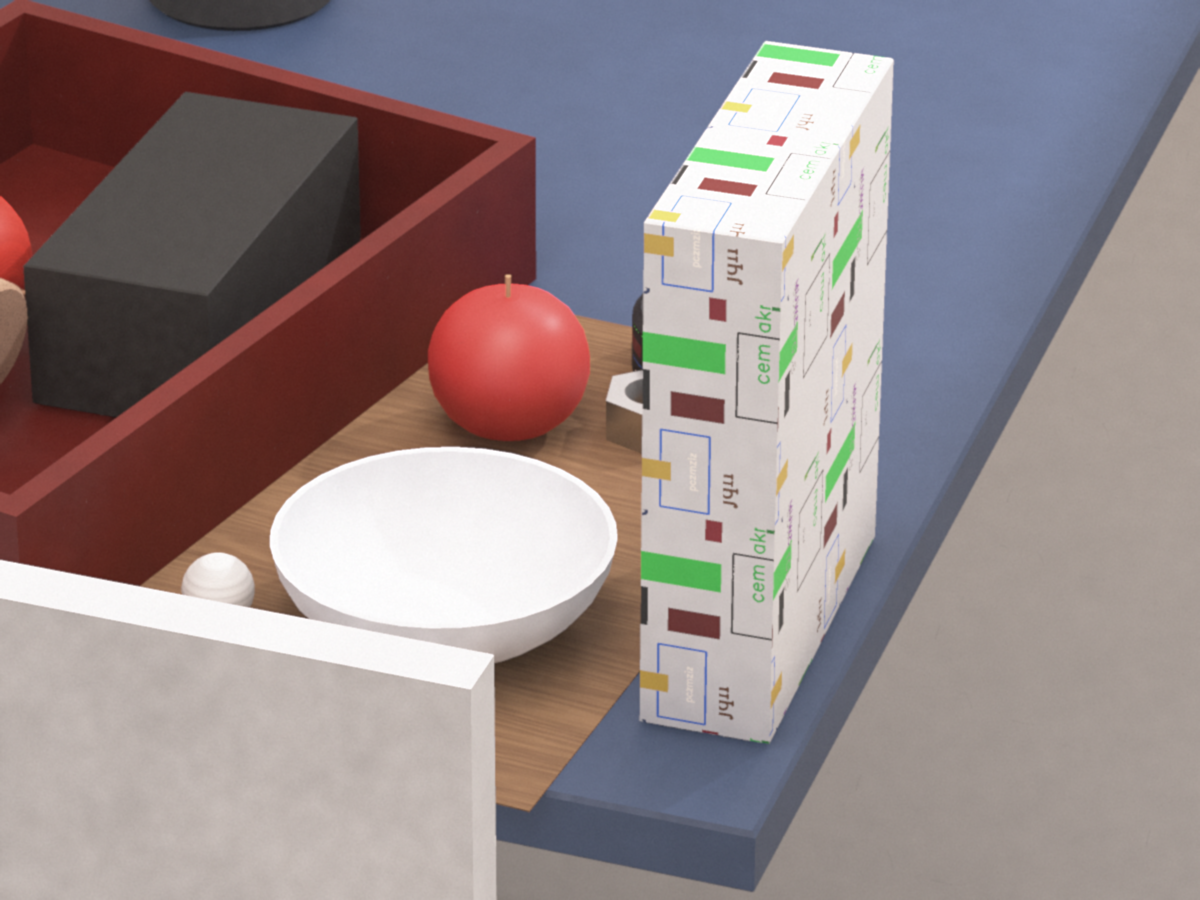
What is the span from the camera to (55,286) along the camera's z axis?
6.669 feet

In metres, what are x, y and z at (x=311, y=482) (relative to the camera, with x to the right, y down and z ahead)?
(-0.121, 0.014, 1.935)

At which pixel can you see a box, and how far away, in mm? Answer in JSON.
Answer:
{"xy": [187, 246], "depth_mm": 2048}

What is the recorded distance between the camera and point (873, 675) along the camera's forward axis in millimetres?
3253

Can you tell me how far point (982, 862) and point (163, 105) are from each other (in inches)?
40.89

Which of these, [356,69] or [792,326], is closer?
[792,326]

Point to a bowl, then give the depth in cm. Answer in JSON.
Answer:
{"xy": [446, 548], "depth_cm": 195.5}

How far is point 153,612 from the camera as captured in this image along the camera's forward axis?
4.627 ft

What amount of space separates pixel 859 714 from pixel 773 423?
4.790 ft

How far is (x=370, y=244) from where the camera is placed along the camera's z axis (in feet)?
6.733

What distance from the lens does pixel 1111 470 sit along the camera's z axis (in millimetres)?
3501

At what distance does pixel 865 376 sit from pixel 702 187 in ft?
0.576

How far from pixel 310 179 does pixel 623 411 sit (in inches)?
7.65

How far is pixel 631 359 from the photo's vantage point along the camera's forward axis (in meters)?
2.116

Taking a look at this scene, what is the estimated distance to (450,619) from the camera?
1.915 m

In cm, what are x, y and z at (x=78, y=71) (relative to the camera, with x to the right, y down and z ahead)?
(-25.6, -18.6, 226.1)

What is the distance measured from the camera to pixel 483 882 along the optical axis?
1.420 metres

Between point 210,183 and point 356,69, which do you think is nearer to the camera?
point 210,183

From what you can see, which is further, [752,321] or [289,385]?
[289,385]
